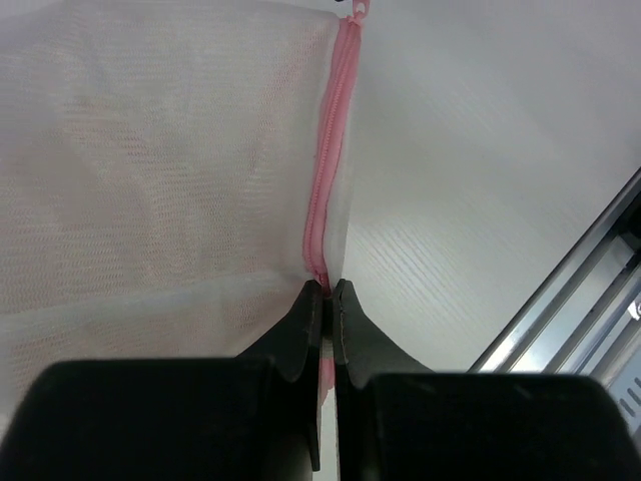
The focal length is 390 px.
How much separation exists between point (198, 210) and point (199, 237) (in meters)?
0.017

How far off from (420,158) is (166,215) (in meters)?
0.183

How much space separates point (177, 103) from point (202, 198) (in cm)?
6.4

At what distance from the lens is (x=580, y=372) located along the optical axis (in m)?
0.298

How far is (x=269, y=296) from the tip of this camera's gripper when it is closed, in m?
0.102

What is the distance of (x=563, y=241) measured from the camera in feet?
1.021

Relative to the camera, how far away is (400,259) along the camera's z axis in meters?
0.282

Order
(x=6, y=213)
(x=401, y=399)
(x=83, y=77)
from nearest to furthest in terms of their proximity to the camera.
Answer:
(x=401, y=399) → (x=6, y=213) → (x=83, y=77)

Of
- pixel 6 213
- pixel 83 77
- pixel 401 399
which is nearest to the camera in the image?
pixel 401 399

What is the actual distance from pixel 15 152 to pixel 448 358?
12.00 inches

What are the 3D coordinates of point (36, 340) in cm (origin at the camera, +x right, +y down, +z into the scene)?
(-15.8, 5.4, 21.1)

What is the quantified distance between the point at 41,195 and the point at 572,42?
0.422 metres

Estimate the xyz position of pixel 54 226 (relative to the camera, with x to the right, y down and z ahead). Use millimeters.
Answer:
(-155, -8, 221)

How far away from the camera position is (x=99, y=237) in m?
0.225

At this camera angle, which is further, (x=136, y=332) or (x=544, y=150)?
(x=544, y=150)

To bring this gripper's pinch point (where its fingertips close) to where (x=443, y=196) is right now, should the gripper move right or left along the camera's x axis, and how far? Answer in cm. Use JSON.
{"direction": "right", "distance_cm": 8.8}

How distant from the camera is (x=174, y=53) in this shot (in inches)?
9.83

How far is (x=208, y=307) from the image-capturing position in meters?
0.236

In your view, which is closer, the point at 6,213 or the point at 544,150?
the point at 6,213

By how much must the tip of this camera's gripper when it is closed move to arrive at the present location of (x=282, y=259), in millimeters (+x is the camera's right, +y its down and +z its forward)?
(-28, -8, 101)

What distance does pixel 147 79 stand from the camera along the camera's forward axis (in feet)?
0.802

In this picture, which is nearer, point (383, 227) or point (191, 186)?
point (191, 186)

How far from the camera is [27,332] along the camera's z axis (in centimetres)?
21.0

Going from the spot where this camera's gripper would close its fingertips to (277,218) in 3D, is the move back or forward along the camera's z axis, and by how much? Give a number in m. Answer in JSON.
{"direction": "forward", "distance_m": 0.105}

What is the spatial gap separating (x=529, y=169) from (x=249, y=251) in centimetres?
23.1

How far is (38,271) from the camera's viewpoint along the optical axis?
21.5 centimetres

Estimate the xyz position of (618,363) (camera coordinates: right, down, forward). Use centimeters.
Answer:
(23.1, 9.6, 30.4)
